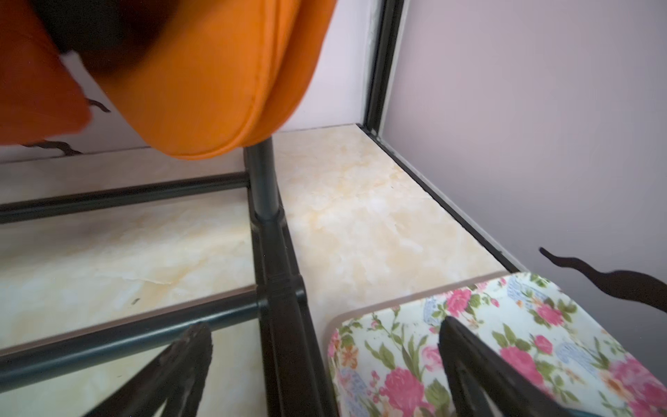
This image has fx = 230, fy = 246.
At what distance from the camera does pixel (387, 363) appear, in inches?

Looks like 6.9 inches.

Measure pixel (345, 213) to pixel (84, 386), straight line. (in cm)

Somewhere around 25.9 centimeters.

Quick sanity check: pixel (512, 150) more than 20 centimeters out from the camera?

yes

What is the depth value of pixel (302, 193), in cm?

Depth: 32.6 centimeters.

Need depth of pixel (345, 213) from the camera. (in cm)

It's about 30.0 centimeters away.

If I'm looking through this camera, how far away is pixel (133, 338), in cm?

It's 17.4 centimeters away.

